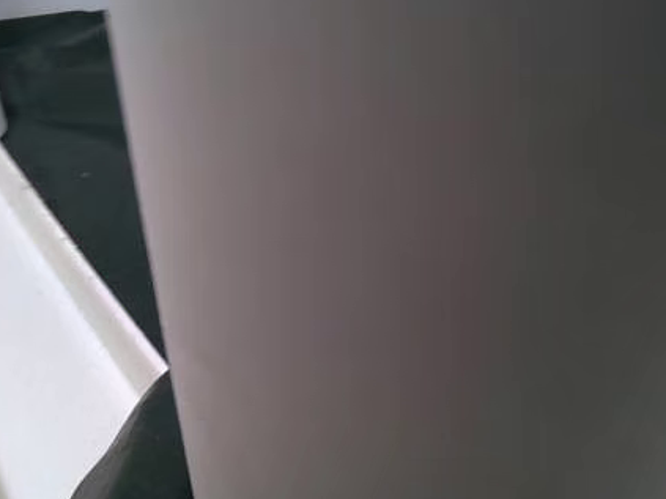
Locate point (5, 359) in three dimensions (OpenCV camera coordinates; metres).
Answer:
(-0.093, 0.031, 0.175)

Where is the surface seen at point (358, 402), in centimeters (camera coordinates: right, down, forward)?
(0.2, 1.2, 5.0)

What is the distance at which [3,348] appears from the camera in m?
0.178

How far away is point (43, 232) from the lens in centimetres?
20.6

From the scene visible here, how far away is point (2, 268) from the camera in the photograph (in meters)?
0.206

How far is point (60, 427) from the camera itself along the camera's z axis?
0.521ft

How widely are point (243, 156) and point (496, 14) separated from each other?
0.71 inches

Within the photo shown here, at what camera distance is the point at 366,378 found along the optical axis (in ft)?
0.160

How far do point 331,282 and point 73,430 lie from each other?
138mm

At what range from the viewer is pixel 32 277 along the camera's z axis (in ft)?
0.659

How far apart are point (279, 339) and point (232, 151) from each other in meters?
0.015

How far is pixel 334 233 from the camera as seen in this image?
44 millimetres

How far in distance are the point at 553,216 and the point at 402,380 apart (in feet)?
0.054

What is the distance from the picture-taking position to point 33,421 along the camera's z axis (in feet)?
0.526

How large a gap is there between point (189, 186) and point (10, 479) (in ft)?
0.452

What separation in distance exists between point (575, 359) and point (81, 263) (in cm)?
16.5

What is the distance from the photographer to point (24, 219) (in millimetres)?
221

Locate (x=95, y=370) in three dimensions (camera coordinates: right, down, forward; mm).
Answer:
(-66, 34, 173)
